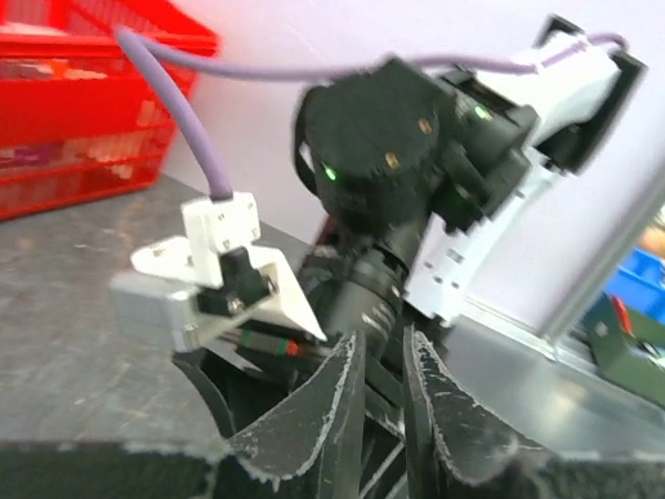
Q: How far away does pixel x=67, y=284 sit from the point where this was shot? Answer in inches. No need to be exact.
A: 25 inches
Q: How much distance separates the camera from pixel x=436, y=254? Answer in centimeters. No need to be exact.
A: 55 centimeters
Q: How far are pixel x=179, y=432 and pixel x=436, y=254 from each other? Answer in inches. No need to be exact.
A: 12 inches
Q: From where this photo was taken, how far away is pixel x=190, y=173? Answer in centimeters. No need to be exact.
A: 90 centimeters
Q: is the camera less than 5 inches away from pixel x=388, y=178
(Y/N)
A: N
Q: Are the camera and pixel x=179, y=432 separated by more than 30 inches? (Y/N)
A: N
